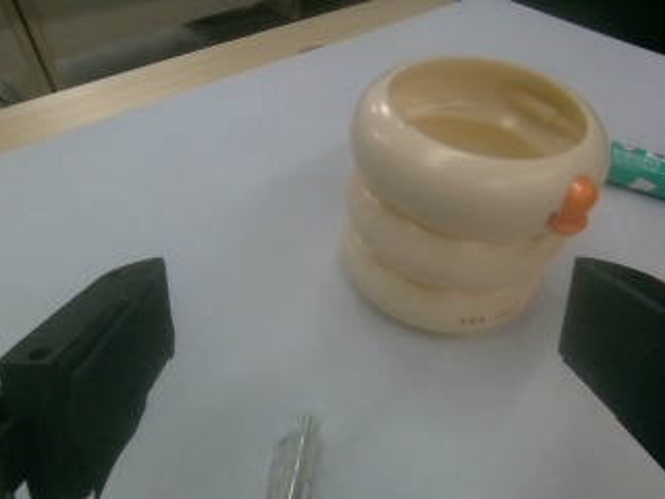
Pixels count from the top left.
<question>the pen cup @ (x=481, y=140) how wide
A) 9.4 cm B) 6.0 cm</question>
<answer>A)</answer>
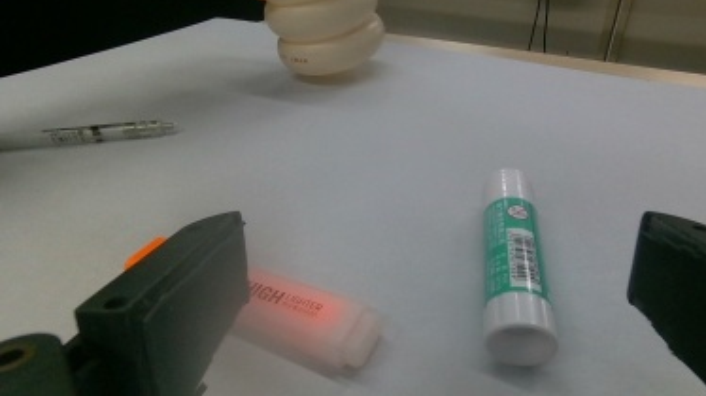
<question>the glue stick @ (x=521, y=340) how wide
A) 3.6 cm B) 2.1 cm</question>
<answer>B)</answer>
